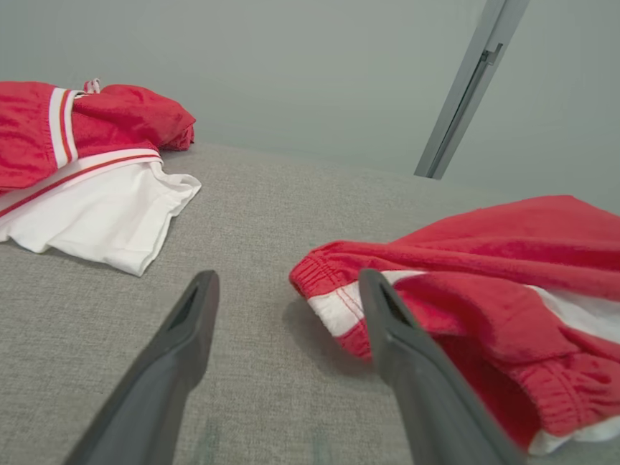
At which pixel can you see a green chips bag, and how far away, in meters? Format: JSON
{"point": null, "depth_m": null}

Do you have the garment in sight? Format: JSON
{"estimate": true}

